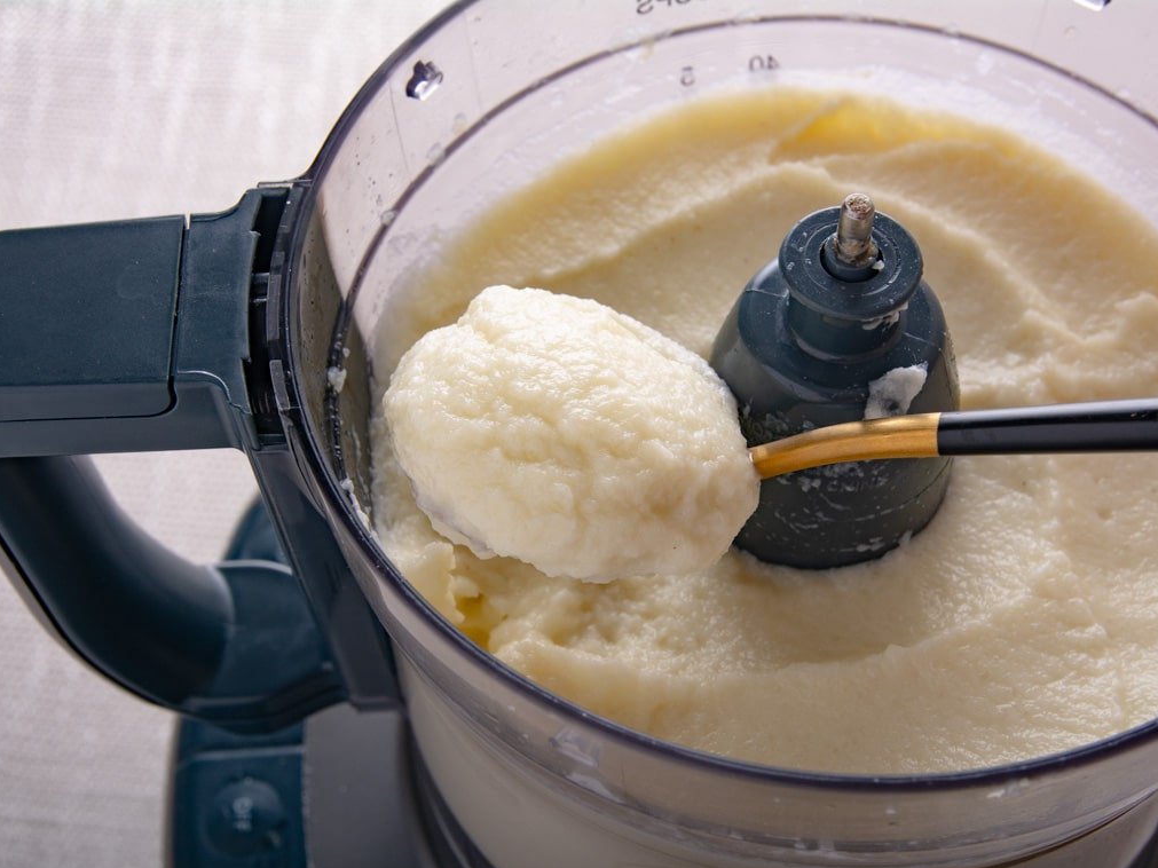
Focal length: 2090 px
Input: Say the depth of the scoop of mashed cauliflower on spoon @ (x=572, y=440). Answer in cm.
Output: 33.4 cm
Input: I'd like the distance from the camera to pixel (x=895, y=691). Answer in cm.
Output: 34.5 cm
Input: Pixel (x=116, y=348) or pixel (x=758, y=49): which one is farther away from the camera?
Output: Pixel (x=758, y=49)
